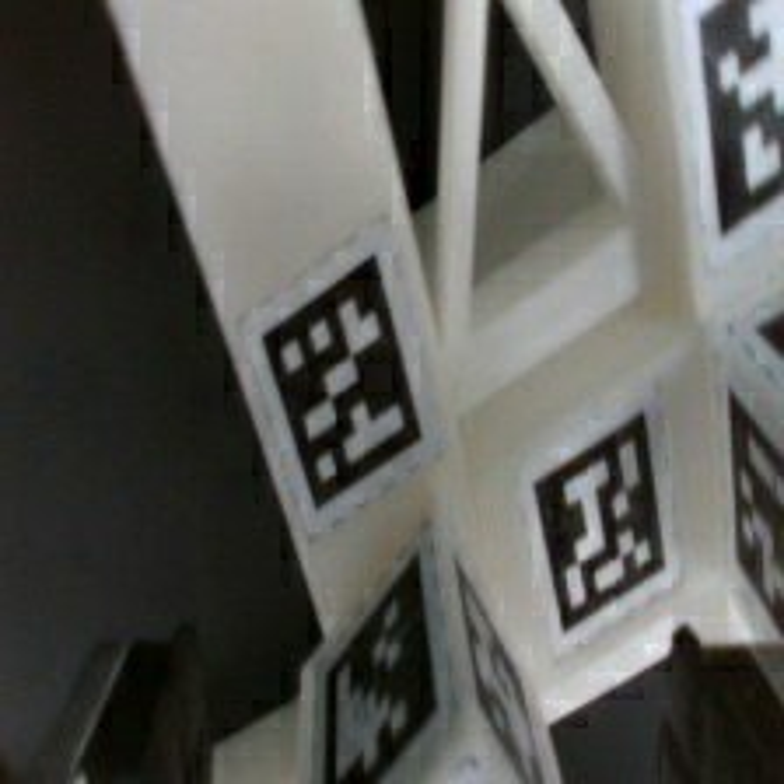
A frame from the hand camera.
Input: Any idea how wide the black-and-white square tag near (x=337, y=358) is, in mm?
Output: Roughly 24 millimetres.
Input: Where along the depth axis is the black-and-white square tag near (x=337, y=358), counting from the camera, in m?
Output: Maybe 0.09 metres.
